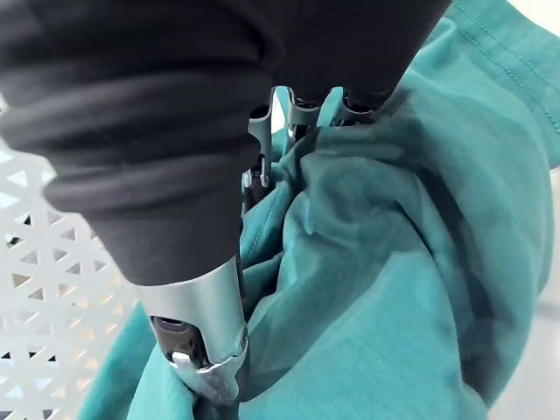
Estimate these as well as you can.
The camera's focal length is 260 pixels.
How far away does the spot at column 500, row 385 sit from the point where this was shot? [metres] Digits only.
0.088

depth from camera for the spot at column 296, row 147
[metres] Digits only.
0.119

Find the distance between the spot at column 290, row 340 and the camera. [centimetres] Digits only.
8.6

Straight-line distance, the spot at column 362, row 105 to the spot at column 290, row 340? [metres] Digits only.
0.088

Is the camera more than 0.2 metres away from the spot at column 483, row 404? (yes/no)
No

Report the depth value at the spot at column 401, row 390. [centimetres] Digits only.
7.3

